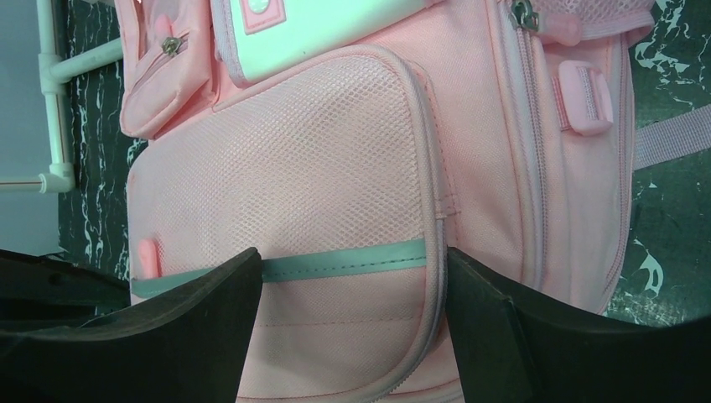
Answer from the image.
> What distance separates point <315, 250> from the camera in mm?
142
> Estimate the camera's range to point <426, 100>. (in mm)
139
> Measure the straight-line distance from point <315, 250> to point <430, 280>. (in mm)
45
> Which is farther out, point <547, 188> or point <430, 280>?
point <547, 188>
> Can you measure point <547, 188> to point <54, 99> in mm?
775
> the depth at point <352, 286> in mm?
134
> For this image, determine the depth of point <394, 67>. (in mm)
134
